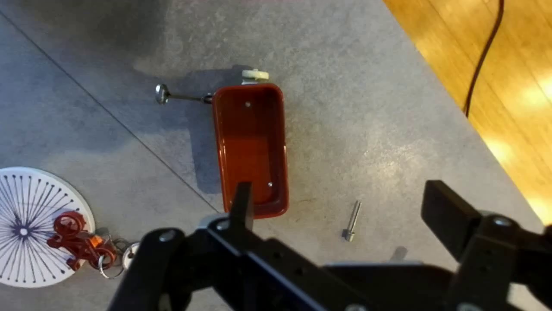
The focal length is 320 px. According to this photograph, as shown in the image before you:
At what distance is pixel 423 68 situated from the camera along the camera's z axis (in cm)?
27.2

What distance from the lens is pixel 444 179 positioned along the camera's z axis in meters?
0.298

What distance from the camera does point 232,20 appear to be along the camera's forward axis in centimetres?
25.1

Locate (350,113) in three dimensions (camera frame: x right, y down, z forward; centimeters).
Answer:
(6.3, -3.9, 27.6)

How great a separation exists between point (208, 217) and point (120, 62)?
0.146m

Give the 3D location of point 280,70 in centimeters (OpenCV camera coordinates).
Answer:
(0.1, -7.2, 26.2)

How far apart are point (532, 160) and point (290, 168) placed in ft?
4.141

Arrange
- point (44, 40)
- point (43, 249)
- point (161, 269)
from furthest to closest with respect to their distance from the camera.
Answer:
1. point (43, 249)
2. point (44, 40)
3. point (161, 269)

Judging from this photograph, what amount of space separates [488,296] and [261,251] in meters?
0.057

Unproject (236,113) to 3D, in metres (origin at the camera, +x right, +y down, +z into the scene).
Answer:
(-0.033, -0.036, 0.255)

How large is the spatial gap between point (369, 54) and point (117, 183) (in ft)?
0.786

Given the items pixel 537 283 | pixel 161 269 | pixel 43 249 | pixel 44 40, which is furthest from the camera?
pixel 43 249

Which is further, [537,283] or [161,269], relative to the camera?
[537,283]

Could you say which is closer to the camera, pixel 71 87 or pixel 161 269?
pixel 161 269

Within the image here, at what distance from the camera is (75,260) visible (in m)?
0.268

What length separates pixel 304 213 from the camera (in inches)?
11.49

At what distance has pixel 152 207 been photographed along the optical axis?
276mm

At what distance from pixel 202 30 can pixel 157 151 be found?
0.346ft

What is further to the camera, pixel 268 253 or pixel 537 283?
pixel 537 283

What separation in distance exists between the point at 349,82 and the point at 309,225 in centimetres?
13.3

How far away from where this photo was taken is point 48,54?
24.3 cm

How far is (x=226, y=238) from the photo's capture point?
0.108m

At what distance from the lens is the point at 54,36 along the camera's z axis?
24.1 cm
